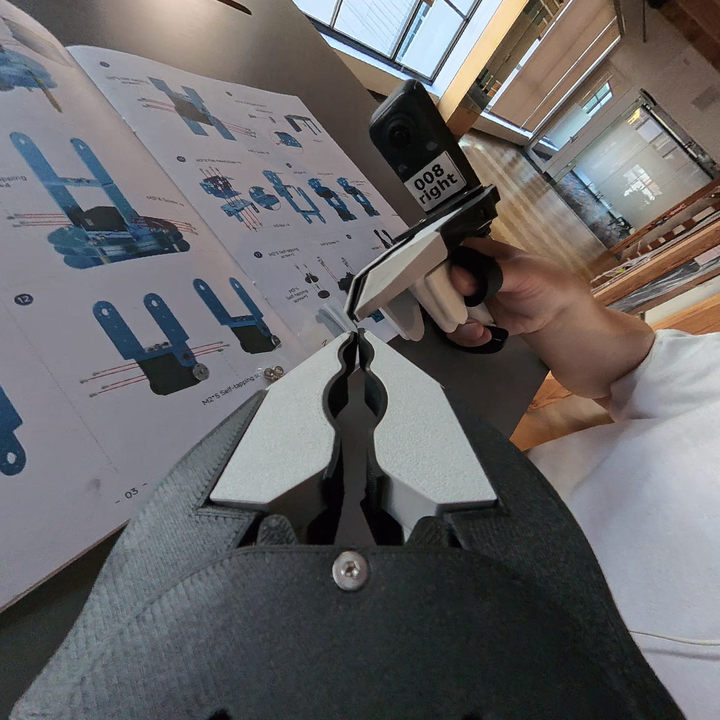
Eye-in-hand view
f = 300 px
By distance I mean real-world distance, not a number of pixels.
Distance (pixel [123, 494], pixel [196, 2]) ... 50 cm
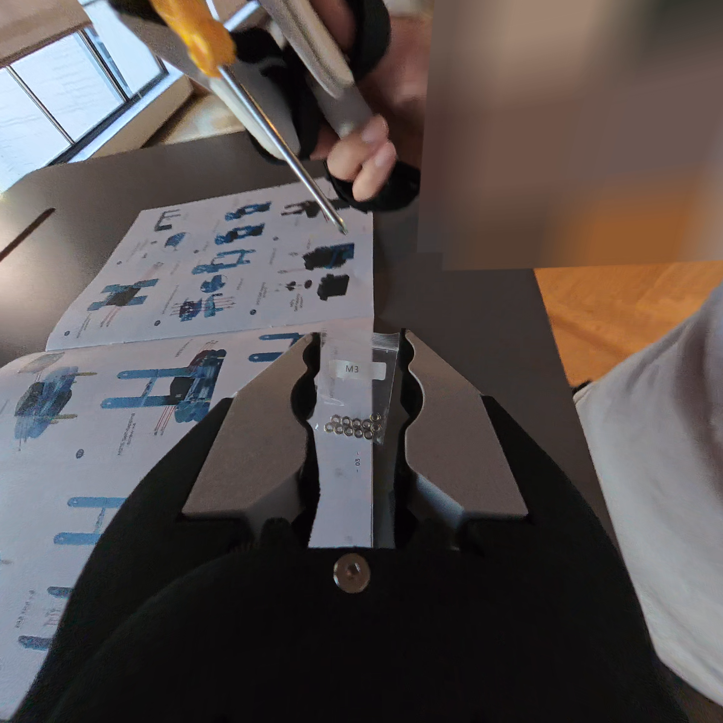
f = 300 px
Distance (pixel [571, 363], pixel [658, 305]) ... 55 cm
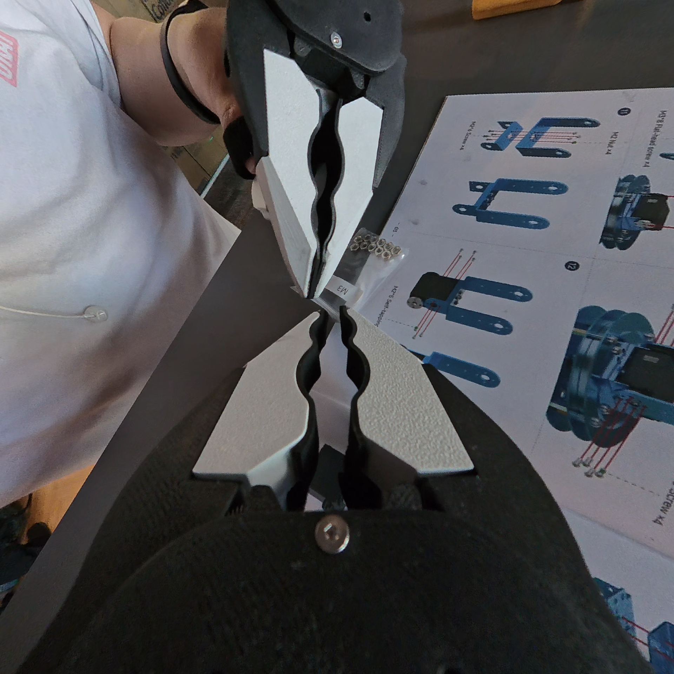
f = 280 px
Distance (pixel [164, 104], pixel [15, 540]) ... 250 cm
